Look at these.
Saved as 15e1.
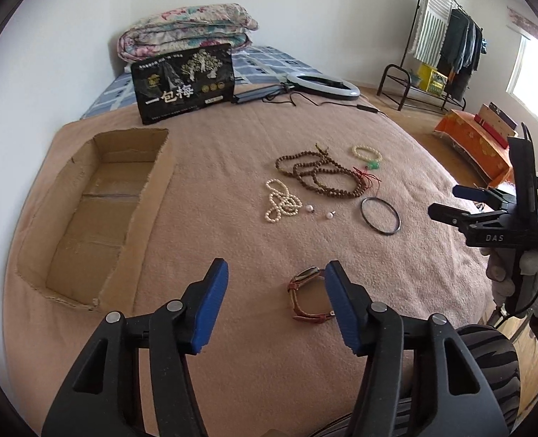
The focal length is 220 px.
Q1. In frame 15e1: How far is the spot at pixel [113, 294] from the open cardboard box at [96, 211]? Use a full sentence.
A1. The spot at pixel [113, 294] and the open cardboard box at [96, 211] are 16.7 centimeters apart.

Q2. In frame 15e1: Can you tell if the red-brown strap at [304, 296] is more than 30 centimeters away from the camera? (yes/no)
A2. No

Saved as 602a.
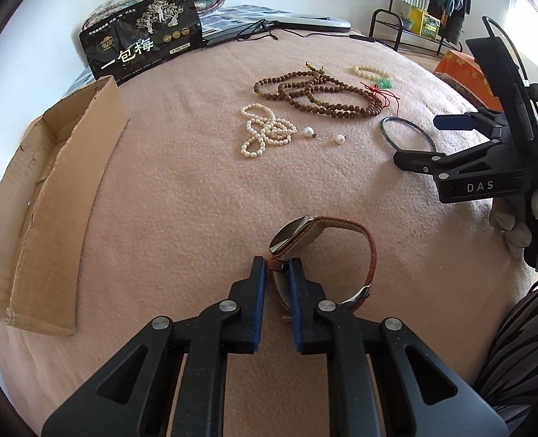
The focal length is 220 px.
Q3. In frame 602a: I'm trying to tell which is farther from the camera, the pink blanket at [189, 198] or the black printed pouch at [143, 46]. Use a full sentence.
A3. In terms of distance to the camera, between the pink blanket at [189, 198] and the black printed pouch at [143, 46] the larger belongs to the black printed pouch.

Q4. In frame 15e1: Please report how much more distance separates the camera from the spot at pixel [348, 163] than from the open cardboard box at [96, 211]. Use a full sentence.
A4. Measured from the camera, the spot at pixel [348, 163] sits behind the open cardboard box at [96, 211] by 11.7 centimeters.

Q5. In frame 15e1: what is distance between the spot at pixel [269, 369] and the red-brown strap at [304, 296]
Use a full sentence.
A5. The vector from the spot at pixel [269, 369] to the red-brown strap at [304, 296] has a length of 8.4 centimeters.

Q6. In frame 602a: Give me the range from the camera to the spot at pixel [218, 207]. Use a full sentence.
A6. The spot at pixel [218, 207] appears at a camera distance of 14.6 centimeters.

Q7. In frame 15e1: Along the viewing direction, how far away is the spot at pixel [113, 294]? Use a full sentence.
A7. The estimated depth of the spot at pixel [113, 294] from the camera is 14.6 centimeters.

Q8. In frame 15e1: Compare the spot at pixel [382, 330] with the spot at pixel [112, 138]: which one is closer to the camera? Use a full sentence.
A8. Between the spot at pixel [382, 330] and the spot at pixel [112, 138], the lens is nearest to the spot at pixel [382, 330].

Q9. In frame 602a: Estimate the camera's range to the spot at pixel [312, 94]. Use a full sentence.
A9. Seen from the camera, the spot at pixel [312, 94] lies at a depth of 21.3 centimeters.

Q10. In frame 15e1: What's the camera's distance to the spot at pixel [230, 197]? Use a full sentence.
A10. The spot at pixel [230, 197] appears at a camera distance of 28.8 centimeters.

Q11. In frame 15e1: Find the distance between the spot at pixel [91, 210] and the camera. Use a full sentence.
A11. The spot at pixel [91, 210] appears at a camera distance of 24.3 centimeters.

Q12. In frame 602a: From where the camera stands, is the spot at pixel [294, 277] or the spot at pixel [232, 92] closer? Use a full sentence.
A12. Of the spot at pixel [232, 92] and the spot at pixel [294, 277], the one nearer the lens is the spot at pixel [294, 277].

